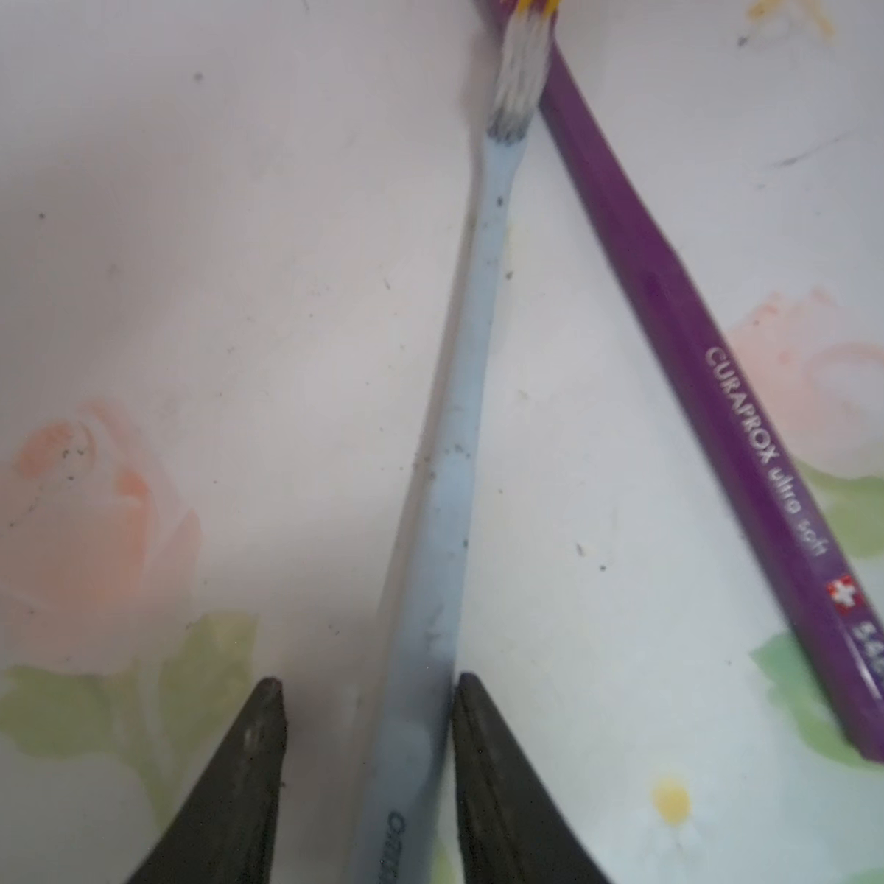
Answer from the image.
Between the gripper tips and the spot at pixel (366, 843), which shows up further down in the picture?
the spot at pixel (366, 843)

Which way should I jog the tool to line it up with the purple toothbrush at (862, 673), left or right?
right

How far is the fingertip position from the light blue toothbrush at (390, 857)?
about 2.7 centimeters

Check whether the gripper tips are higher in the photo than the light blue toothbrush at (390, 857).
yes

